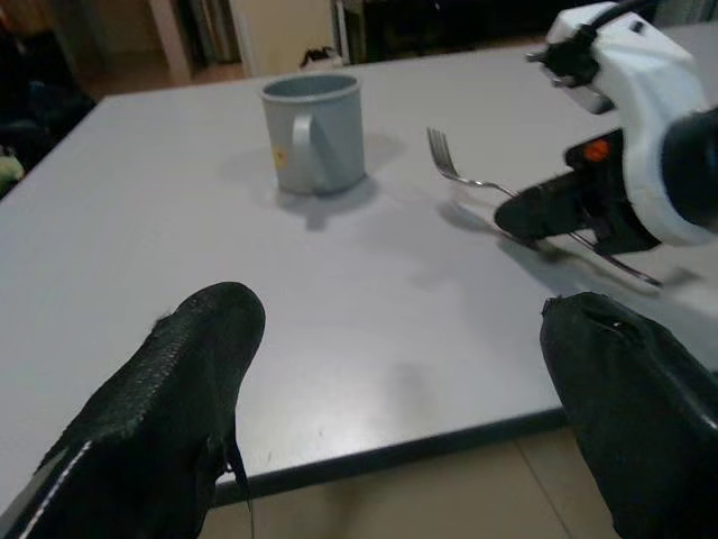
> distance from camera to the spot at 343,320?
25.2 cm.
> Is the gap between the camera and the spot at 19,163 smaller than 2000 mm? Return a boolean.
True
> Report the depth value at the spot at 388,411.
20.4 cm.
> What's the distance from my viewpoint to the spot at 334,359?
23.0 cm.
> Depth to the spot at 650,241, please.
20.0 cm.
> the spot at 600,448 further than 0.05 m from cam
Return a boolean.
True
